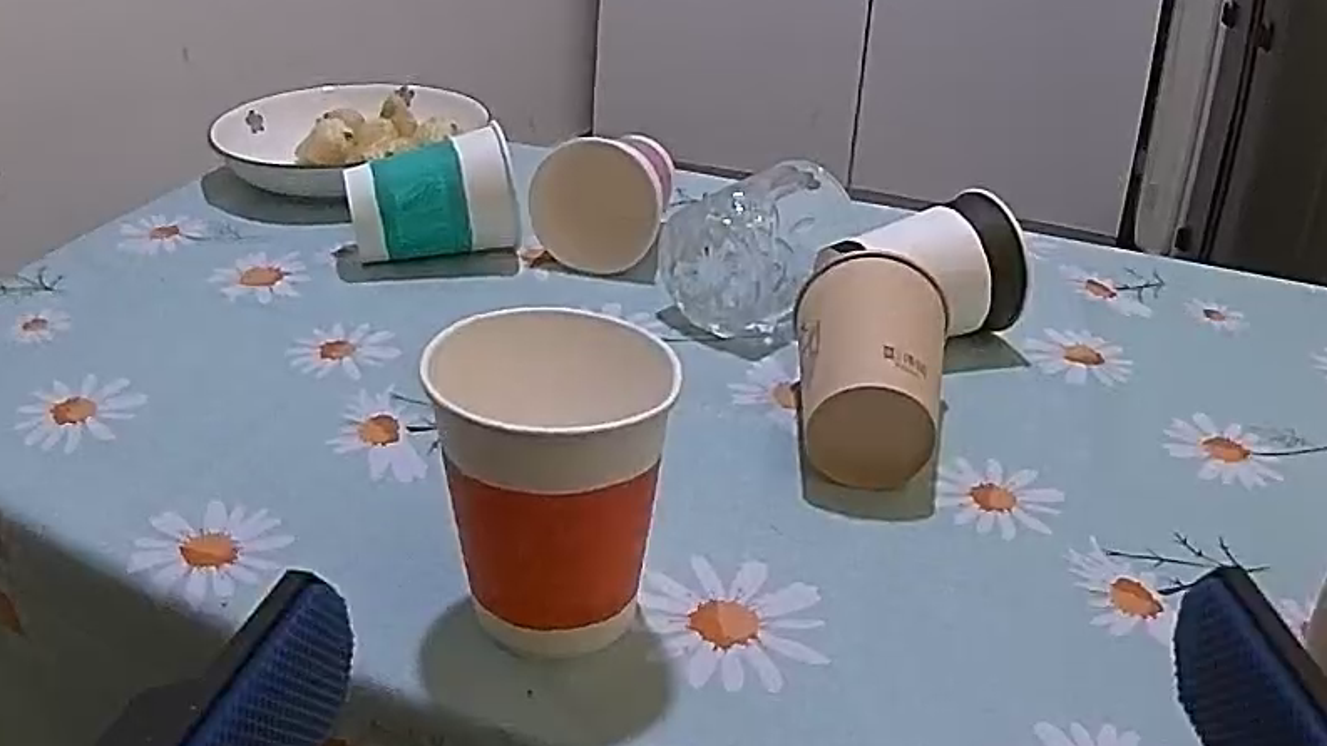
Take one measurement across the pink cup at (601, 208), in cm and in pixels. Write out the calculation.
True span ≈ 7.7 cm
Edge pixels: (601, 137), (601, 276)
Apparent span = 276 - 137 = 139 px
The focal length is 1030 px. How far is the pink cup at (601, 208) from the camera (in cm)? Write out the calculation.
Distance from the camera = focal length · true span / apparent span = 1030 · 7.7 / 139 = 57.1 cm
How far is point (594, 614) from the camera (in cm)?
30.0
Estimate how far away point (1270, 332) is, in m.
0.57
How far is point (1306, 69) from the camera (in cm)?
113.7
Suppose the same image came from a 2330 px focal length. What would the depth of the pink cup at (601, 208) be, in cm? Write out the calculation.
Distance from the camera = focal length · true span / apparent span = 2330 · 7.7 / 139 = 129.1 cm
